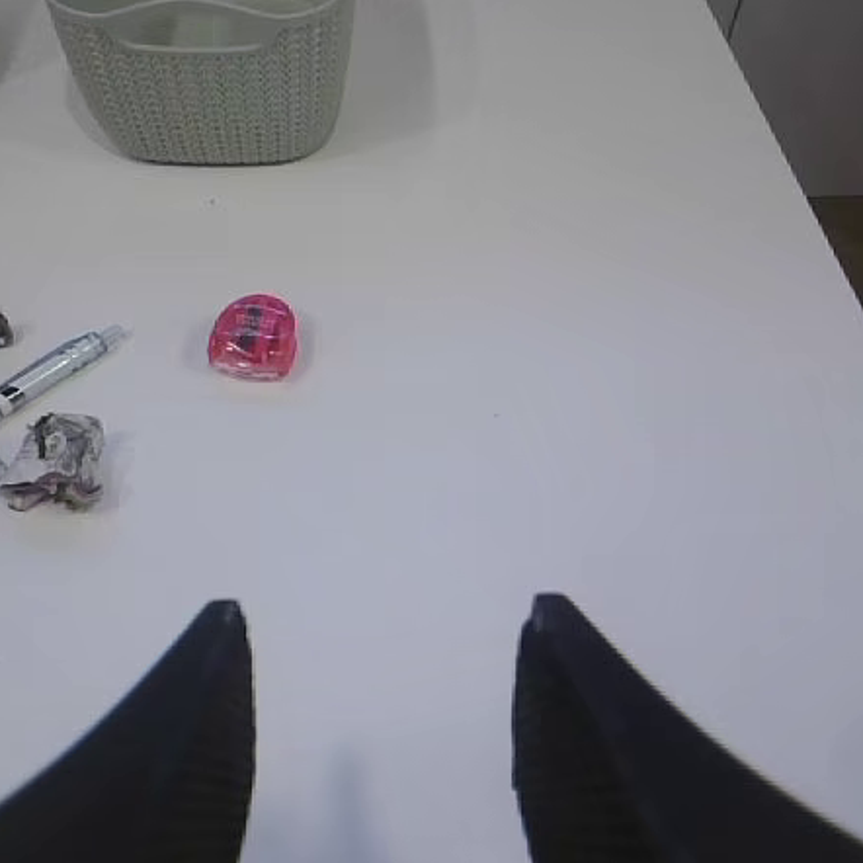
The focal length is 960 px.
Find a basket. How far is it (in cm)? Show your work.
Location: (221, 79)
Edge pixels: (75, 79), (342, 79)
Size in pixels = 342 - 75 = 267 px
Real size ≈ 13.6 cm
Depth = focal length · real size / size in pixels = 960 · 13.6 / 267 = 48.9 cm
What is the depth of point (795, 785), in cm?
32.5
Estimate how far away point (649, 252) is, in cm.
49.0
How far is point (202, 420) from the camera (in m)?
0.42
